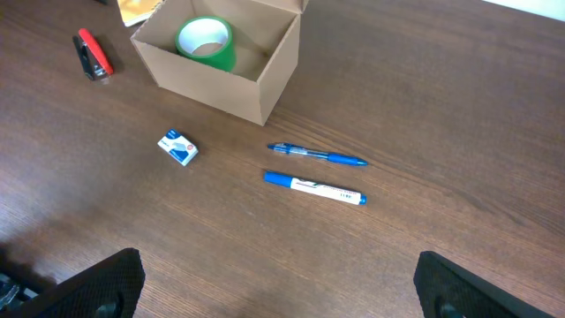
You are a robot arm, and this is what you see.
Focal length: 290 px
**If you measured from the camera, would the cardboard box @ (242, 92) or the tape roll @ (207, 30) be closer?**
cardboard box

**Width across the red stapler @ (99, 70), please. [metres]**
0.040

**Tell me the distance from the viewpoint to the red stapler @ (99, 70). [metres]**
0.474

